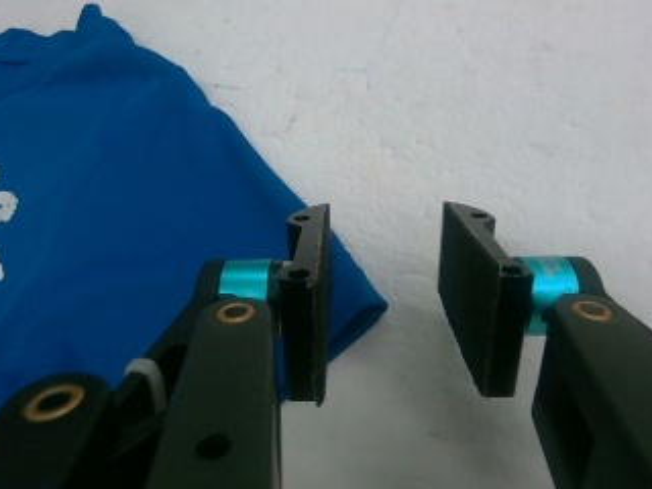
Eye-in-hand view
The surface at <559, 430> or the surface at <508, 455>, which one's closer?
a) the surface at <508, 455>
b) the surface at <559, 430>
b
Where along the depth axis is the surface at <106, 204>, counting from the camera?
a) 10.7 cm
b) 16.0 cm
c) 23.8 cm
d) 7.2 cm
b
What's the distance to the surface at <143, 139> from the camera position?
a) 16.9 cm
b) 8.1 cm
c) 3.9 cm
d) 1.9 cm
a
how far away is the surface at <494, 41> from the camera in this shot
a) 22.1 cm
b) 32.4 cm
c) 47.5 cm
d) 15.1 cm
d
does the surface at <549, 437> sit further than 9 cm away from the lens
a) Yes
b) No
b
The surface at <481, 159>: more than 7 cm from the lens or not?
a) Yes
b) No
a
